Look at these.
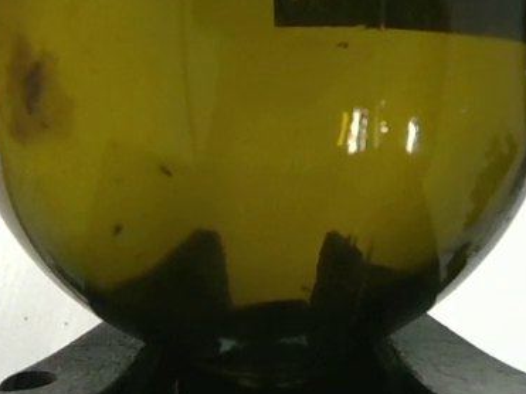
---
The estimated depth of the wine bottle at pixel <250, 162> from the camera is 7 cm.
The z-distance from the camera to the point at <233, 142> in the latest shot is 7 cm.
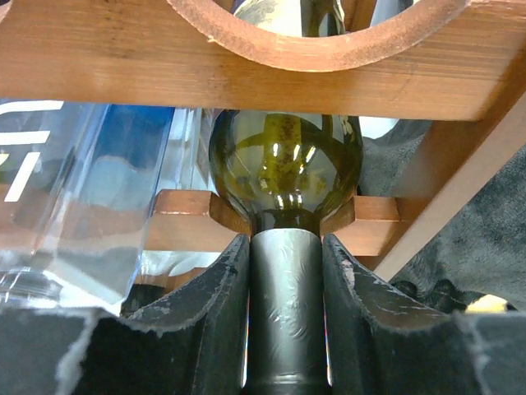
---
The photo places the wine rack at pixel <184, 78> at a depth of 10 cm.
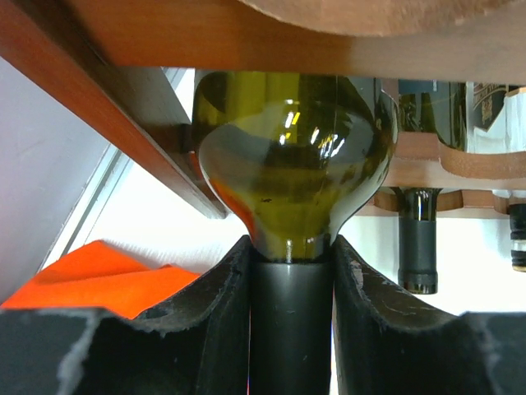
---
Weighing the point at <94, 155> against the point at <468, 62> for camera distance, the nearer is the point at <468, 62>.
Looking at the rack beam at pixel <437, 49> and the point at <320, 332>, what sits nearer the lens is the rack beam at pixel <437, 49>.
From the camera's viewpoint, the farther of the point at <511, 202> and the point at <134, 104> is the point at <511, 202>.
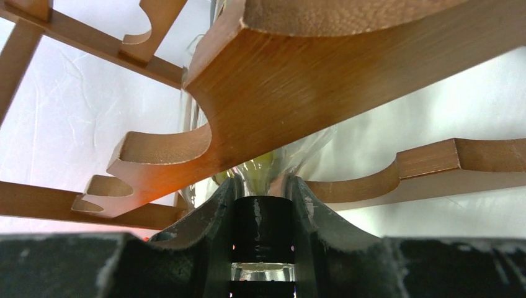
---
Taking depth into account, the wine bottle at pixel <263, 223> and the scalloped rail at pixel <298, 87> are 7 cm apart.
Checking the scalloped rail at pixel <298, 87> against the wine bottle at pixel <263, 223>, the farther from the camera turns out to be the wine bottle.
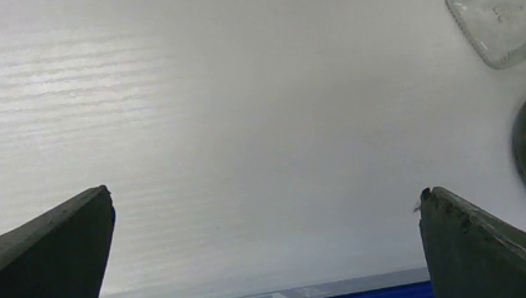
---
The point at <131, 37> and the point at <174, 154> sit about 6 cm from each other.
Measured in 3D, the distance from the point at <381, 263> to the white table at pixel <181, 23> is 15 cm.
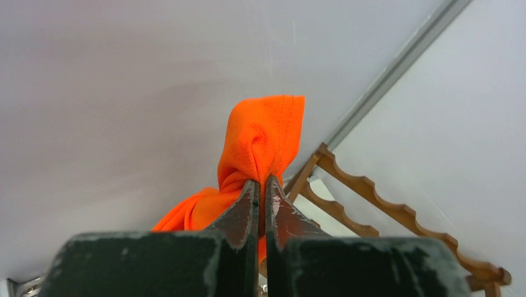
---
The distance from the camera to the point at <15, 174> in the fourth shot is 36 cm.
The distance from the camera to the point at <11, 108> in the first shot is 8 cm.
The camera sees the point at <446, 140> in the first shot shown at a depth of 7 cm.
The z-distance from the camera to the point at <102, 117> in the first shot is 7 cm.
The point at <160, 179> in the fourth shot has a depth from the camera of 13 cm.
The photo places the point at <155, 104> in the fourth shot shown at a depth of 45 cm.
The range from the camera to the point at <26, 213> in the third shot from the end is 25 cm.
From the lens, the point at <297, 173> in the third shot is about 10 cm away.
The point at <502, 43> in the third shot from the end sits 5 cm from the camera.
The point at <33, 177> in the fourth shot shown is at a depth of 38 cm.
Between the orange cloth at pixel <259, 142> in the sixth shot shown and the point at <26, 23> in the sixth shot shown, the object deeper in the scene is the point at <26, 23> in the sixth shot shown.
